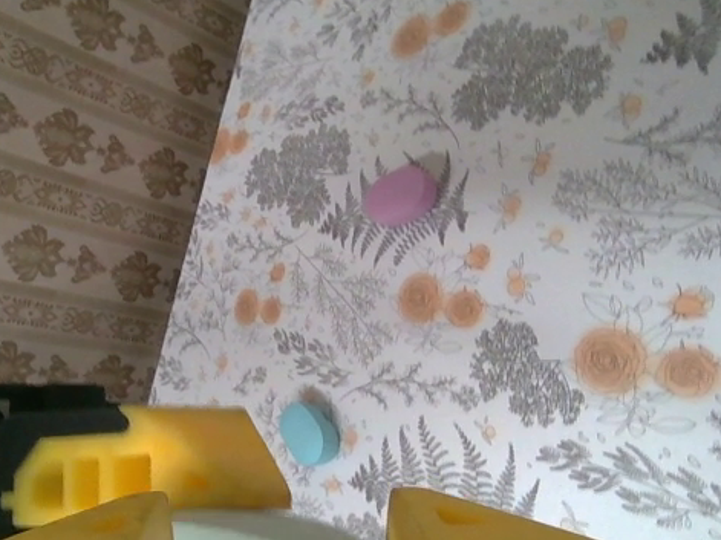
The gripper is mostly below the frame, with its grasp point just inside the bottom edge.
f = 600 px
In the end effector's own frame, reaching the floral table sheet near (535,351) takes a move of 18 cm to the right, 13 cm down and 27 cm forward.
